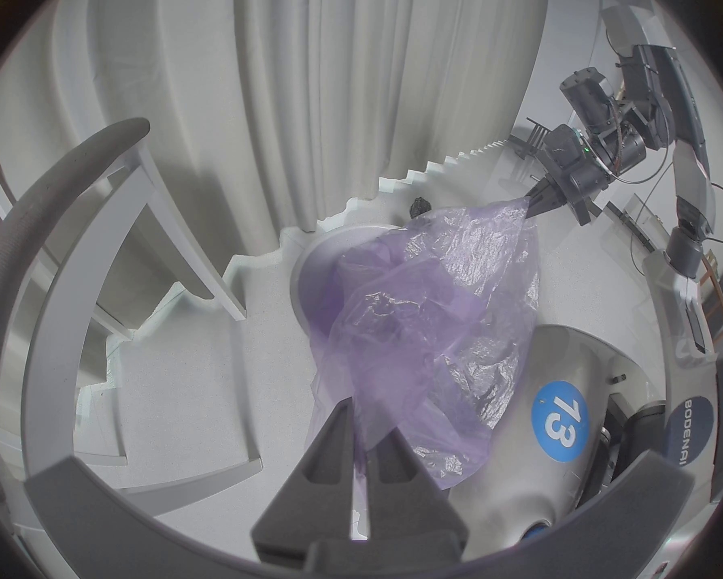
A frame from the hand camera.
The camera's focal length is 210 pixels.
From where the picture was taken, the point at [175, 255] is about 13.4 inches away.
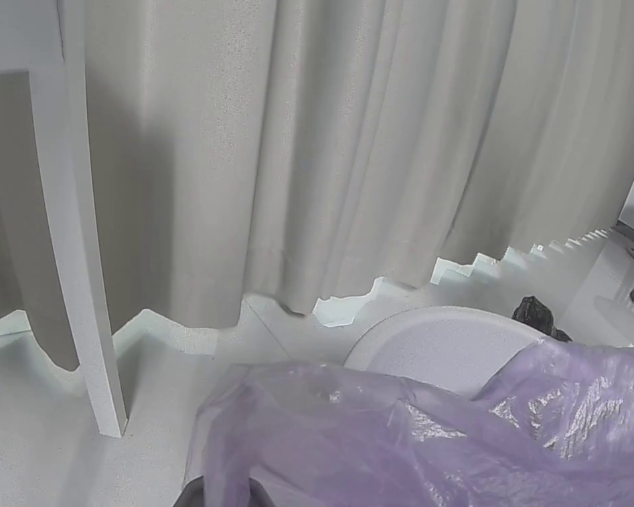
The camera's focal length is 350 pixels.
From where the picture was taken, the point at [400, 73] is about 17.7 inches away.
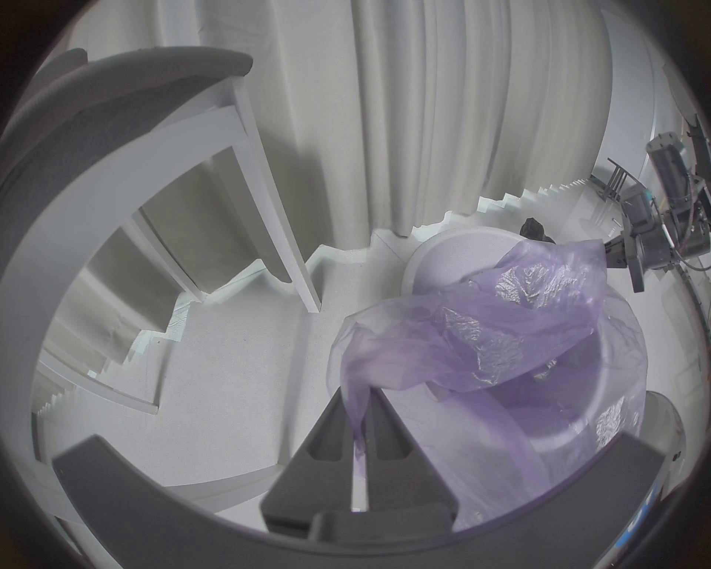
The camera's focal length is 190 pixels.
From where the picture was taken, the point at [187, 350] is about 15.5 inches away.
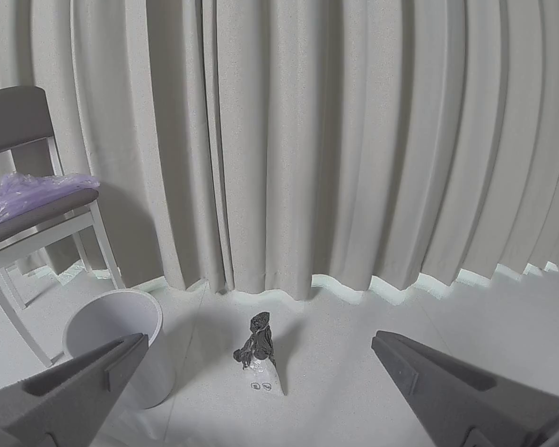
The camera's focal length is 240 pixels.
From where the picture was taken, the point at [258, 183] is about 26.3 inches away.
